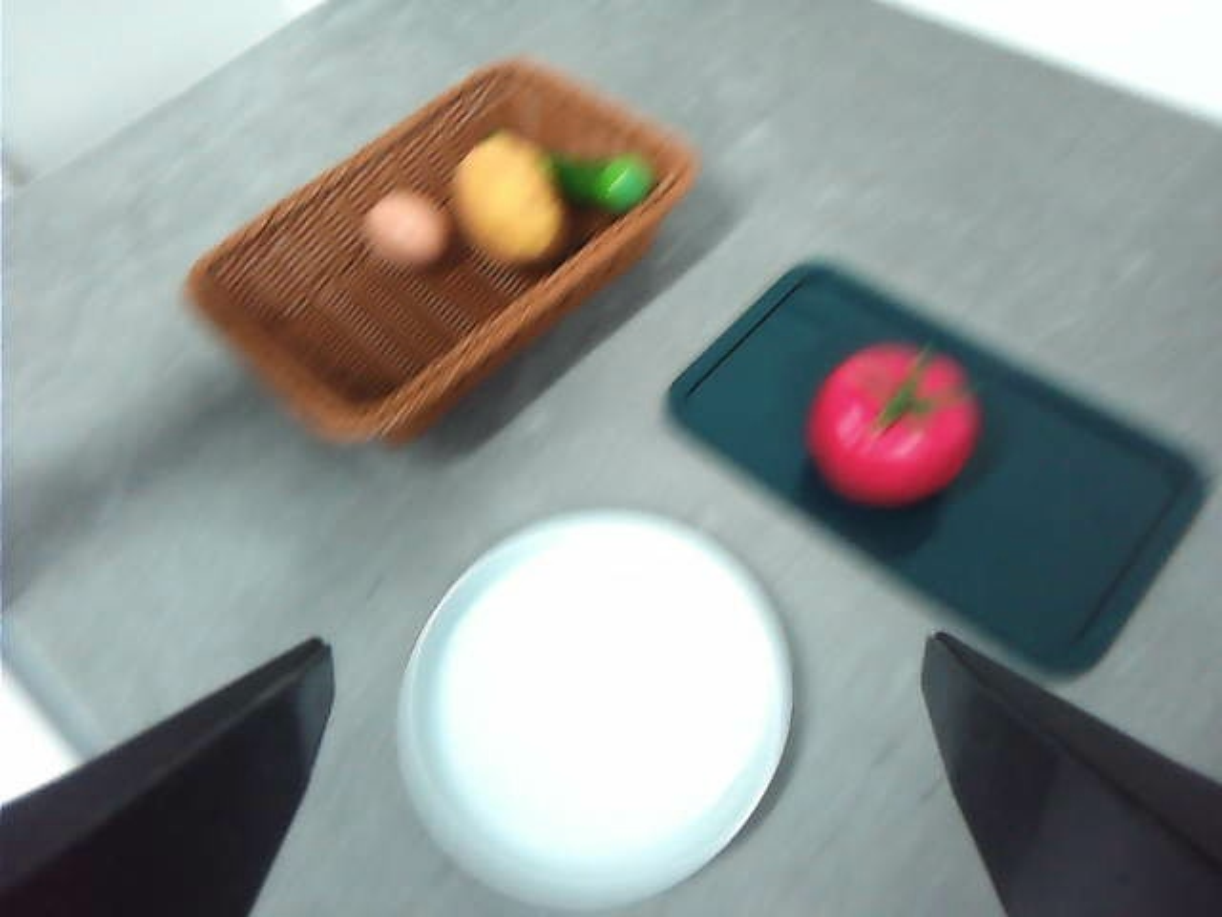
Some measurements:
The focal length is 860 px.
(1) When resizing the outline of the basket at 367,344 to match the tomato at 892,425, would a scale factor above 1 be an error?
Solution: yes
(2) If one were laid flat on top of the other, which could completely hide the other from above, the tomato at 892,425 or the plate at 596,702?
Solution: the plate
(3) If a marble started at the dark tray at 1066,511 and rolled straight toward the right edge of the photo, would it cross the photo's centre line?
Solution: no
